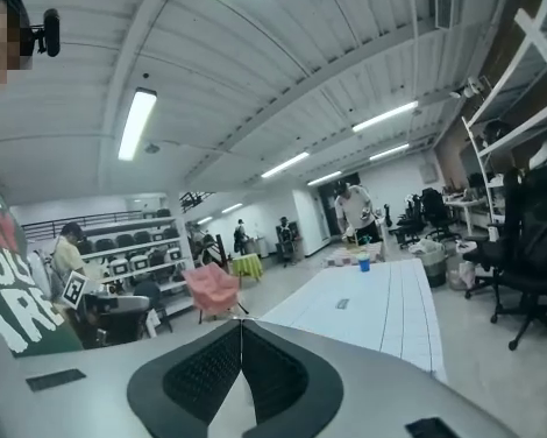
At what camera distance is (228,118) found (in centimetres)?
246.3

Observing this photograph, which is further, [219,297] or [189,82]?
[219,297]

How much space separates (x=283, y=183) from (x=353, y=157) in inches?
96.85

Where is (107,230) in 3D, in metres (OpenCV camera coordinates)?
(-2.862, 0.141, 2.263)

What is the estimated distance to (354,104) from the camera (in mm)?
2879

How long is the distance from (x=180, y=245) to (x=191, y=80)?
9.816 feet

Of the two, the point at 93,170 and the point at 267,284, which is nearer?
the point at 93,170

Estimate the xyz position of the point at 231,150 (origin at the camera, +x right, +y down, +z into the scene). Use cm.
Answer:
(-75.4, -126.9, 309.5)

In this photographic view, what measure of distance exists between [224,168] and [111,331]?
4.266 meters

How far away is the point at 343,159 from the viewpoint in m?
5.735

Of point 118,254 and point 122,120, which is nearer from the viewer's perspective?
point 122,120

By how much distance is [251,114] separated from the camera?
100.62 inches

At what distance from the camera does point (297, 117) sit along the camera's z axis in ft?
9.677

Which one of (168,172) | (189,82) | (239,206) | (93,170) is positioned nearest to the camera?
(189,82)

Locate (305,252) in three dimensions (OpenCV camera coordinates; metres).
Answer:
(1.052, 1.065, 5.683)

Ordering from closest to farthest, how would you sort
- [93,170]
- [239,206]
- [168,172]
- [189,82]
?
1. [189,82]
2. [93,170]
3. [168,172]
4. [239,206]

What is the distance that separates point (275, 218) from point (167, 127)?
13.711 feet

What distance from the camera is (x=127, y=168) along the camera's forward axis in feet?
8.425

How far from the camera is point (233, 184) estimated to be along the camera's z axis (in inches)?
199.15

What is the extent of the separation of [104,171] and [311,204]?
5941 millimetres

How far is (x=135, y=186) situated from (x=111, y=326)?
4.058m

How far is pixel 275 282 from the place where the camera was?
3.946 m

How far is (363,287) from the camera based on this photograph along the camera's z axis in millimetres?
741
